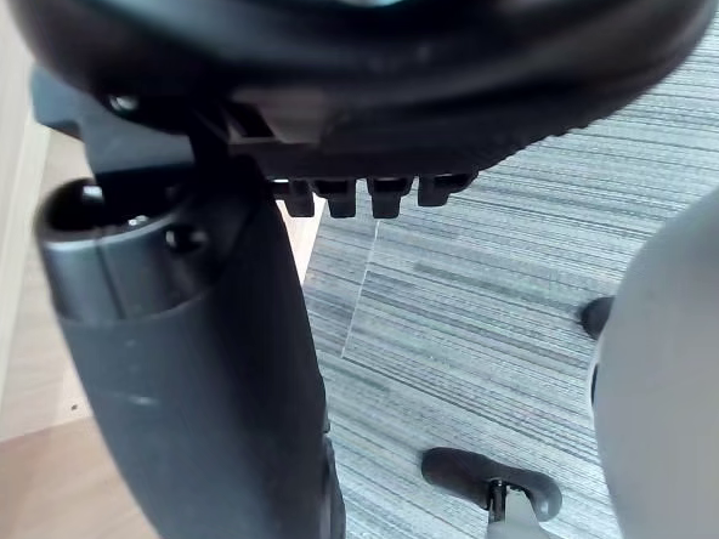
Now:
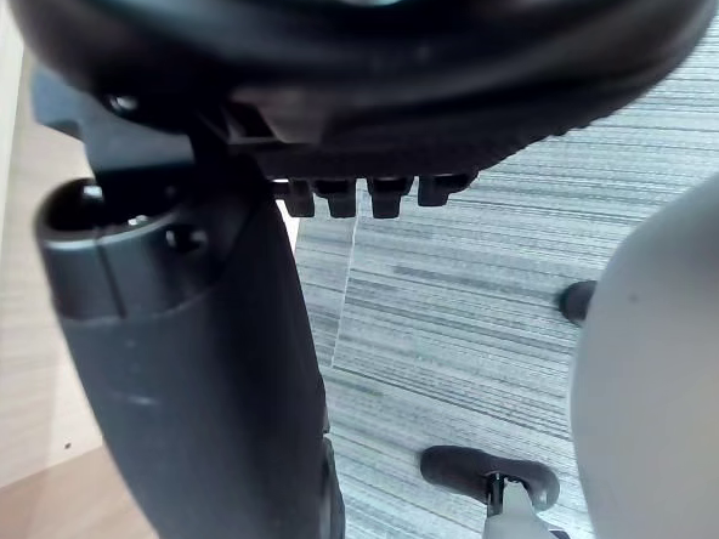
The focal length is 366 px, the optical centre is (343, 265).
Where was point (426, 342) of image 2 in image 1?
[440, 343]
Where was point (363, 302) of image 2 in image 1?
[379, 297]
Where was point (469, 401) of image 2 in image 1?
[478, 406]
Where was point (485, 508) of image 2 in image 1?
[484, 513]
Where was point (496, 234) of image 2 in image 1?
[522, 241]
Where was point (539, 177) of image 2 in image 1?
[573, 187]
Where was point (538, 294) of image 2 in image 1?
[560, 305]
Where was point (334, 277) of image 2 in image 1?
[353, 269]
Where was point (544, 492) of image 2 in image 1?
[546, 503]
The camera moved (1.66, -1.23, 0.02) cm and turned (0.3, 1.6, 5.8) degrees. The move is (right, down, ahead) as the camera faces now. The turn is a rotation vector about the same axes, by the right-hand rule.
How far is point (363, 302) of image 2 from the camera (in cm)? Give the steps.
Same point in image 1: (379, 297)
Lens distortion: small
Without the rotation = (379, 297) rotated by (-0.3, -1.6, -5.8) degrees = (372, 296)
Disparity in x = 372 - 363 = 9 px, too small to triangulate
Depth: about 63.2 cm
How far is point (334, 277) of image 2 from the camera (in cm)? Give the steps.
Same point in image 1: (353, 269)
Lens distortion: small
Without the rotation = (353, 269) rotated by (-0.3, -1.6, -5.8) degrees = (343, 270)
Disparity in x = 343 - 334 = 9 px, too small to triangulate
Depth: about 65.5 cm
